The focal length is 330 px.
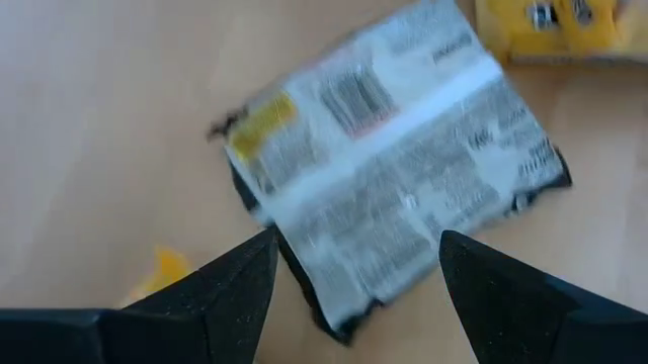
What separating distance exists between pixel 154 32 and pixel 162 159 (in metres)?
0.077

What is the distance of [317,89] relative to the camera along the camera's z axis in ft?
0.496

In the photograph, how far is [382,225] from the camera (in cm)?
14.6

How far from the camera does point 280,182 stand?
0.148 metres

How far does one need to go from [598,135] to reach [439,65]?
0.109 meters

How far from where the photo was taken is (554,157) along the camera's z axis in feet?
0.504

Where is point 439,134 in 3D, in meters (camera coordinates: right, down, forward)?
(0.051, -0.023, 0.148)

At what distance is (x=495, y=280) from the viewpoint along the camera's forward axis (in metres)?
0.075

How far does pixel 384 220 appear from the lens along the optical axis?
0.146 metres

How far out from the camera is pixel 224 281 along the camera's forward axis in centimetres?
6.9

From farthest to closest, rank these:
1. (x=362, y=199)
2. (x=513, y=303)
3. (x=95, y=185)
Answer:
(x=95, y=185)
(x=362, y=199)
(x=513, y=303)

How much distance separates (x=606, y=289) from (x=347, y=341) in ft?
0.445

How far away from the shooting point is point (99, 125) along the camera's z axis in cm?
17.8

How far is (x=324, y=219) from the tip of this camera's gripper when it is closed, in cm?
3.9

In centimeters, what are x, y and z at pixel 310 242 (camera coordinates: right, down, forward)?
(-0.7, 2.5, 14.7)

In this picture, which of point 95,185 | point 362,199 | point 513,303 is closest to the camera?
point 513,303

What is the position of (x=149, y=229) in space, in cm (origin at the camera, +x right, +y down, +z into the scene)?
(-9.1, 2.2, 16.7)

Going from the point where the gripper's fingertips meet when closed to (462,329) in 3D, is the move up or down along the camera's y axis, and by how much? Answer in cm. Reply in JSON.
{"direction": "down", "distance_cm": 5.2}

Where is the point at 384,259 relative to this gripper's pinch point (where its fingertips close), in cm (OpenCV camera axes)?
(1.6, 1.4, 3.7)

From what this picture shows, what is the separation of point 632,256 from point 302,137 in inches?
7.17

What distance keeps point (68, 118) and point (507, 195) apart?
0.756ft

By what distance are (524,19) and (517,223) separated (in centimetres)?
10.6

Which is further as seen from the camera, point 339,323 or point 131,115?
point 131,115

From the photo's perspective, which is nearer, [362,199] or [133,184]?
[362,199]

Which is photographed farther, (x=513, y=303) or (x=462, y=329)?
(x=462, y=329)

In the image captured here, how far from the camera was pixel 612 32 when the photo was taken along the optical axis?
0.438 ft

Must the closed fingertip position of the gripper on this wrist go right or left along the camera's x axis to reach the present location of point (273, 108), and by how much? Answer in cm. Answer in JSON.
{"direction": "left", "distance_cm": 3.5}
